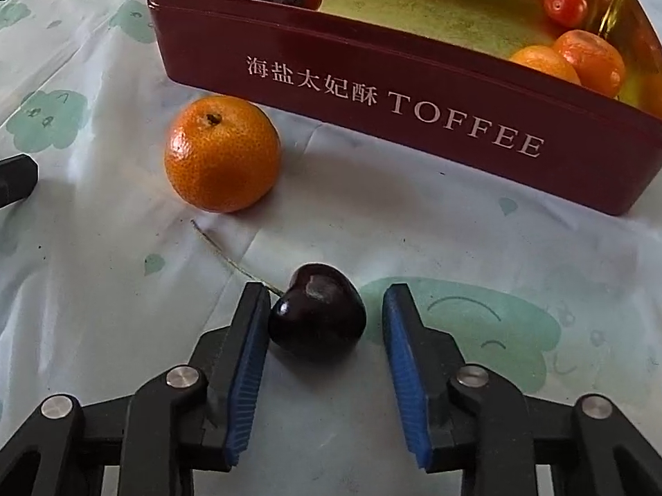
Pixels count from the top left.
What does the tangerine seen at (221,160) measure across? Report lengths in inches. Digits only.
1.5
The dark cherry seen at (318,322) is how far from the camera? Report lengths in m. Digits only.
0.107
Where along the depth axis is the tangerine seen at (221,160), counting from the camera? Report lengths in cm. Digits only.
13.0
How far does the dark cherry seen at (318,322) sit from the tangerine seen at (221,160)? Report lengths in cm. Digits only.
5.8
